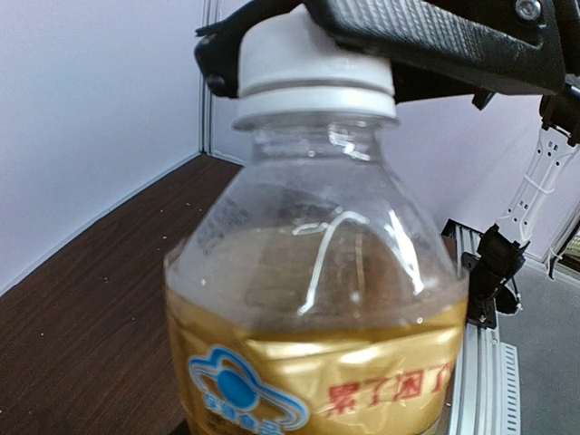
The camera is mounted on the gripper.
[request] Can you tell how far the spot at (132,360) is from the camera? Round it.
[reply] 33 cm
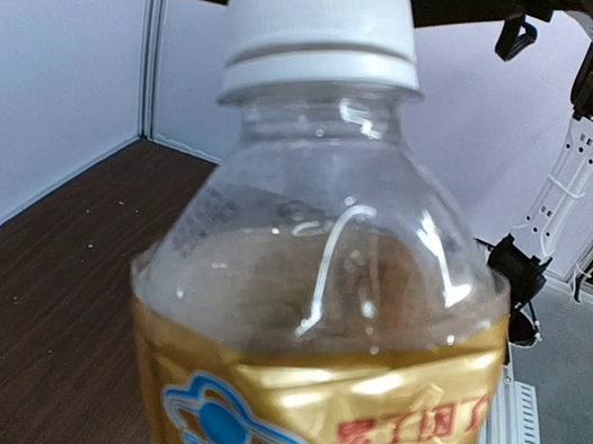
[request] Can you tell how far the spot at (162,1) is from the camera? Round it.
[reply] 66 cm
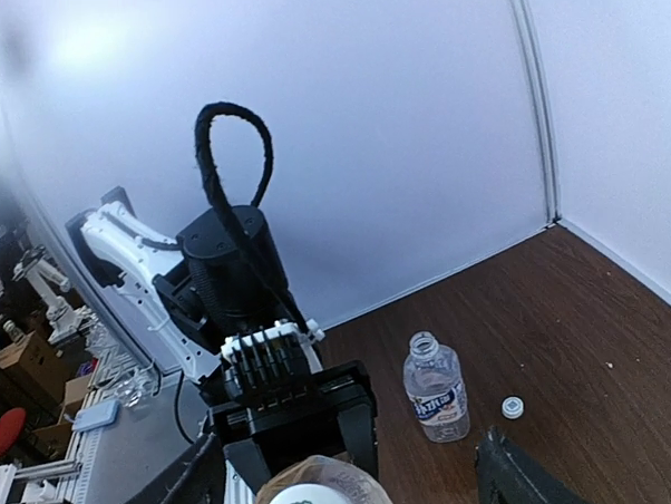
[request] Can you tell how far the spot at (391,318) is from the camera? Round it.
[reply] 72 cm
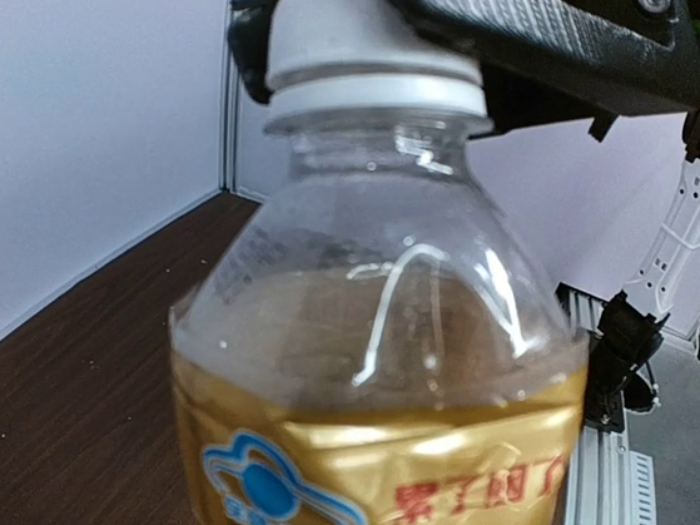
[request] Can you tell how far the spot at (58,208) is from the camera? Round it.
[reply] 50 cm
